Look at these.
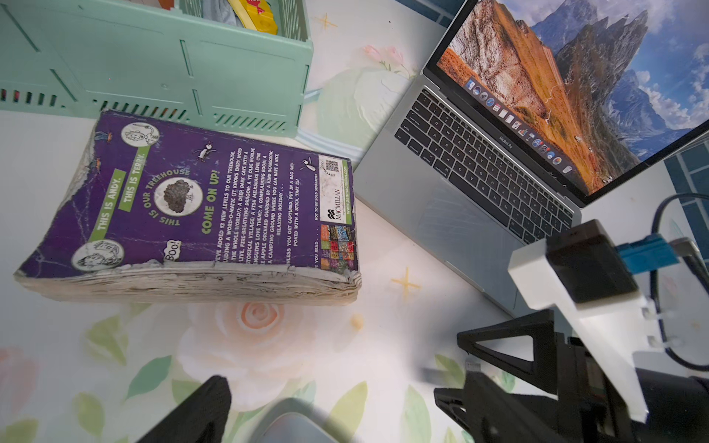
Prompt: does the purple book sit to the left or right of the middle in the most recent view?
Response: left

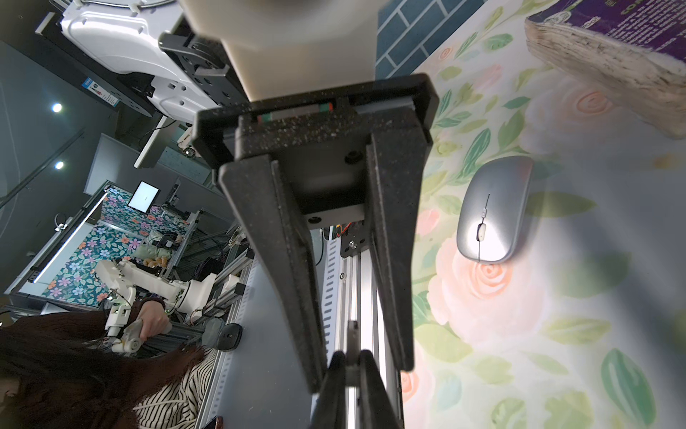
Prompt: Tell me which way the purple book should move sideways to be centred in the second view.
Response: left

